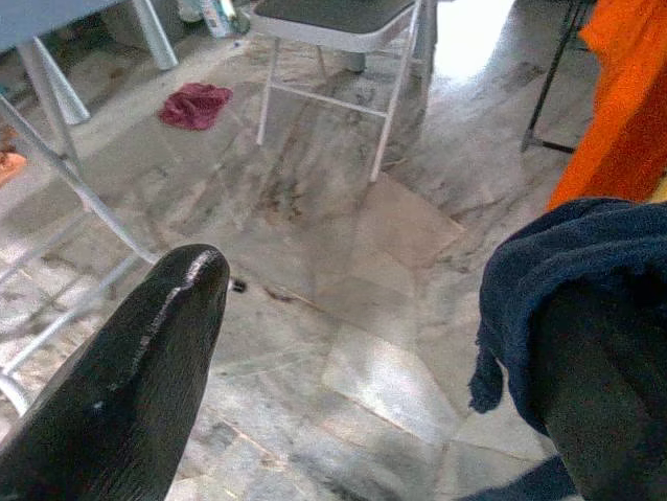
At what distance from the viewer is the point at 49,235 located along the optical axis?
43.36 inches

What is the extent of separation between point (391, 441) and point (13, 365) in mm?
715

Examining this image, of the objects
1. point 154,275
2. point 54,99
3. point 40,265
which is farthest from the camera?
point 40,265

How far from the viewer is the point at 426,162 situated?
1.25 meters

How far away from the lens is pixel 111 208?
3.845 ft

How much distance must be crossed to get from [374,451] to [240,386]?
291 mm

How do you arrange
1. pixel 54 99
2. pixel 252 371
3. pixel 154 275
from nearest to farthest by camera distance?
pixel 154 275 → pixel 54 99 → pixel 252 371

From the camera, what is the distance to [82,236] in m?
1.10

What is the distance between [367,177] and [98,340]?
1.19 meters

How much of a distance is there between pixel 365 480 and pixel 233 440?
25.4 centimetres

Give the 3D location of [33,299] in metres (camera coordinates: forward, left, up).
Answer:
(0.986, 0.698, -0.115)

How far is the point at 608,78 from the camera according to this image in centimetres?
67.2

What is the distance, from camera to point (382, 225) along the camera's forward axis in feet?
3.63

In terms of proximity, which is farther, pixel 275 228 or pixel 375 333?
pixel 275 228

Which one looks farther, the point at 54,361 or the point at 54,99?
the point at 54,361

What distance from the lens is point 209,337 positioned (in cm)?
9.0

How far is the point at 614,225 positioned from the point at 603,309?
0.066 ft

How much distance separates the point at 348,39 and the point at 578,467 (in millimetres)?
1027

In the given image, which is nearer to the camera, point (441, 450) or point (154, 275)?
point (154, 275)

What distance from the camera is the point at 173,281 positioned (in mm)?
77

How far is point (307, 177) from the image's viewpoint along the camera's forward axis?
48.45 inches

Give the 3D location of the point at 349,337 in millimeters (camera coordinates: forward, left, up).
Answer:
(915, -35, -188)

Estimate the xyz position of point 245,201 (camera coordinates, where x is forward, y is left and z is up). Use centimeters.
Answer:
(117.6, 24.5, 13.6)
